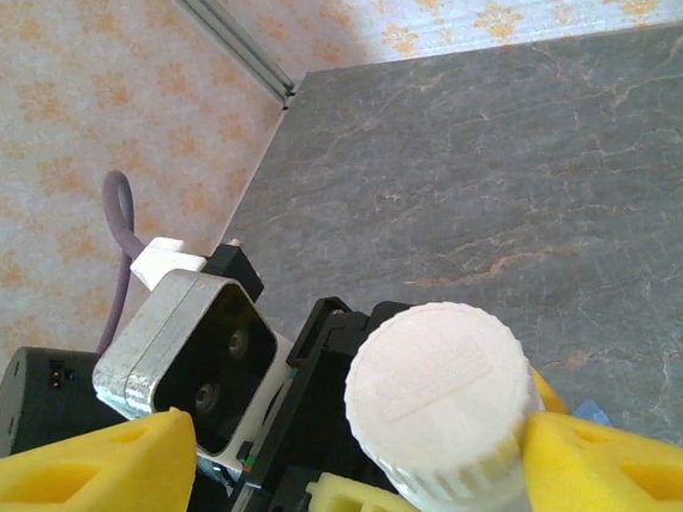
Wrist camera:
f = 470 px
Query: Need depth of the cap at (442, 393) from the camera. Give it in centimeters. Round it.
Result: Approximately 9 cm
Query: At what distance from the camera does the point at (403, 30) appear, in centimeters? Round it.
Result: Approximately 62 cm
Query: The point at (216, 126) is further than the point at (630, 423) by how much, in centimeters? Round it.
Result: Approximately 46 cm
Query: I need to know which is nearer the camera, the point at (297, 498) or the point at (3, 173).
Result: The point at (297, 498)
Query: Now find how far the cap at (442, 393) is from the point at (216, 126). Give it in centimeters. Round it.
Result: Approximately 78 cm
